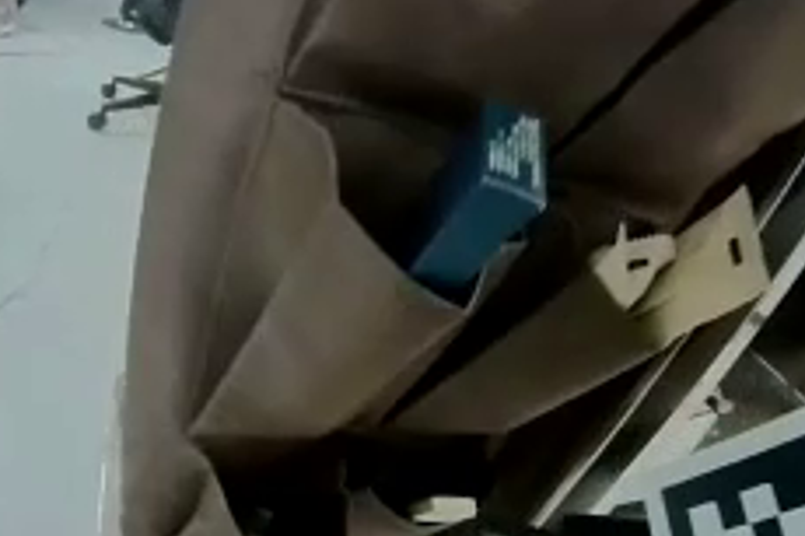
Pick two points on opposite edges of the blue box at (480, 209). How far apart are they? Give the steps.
Actual size: about 5.6 cm
Edges: (438, 291), (528, 117)
Size in the image = sqrt((528 - 438)^2 + (291 - 117)^2) = 196 px
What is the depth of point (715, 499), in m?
0.13
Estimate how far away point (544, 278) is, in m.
0.23
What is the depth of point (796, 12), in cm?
15.7
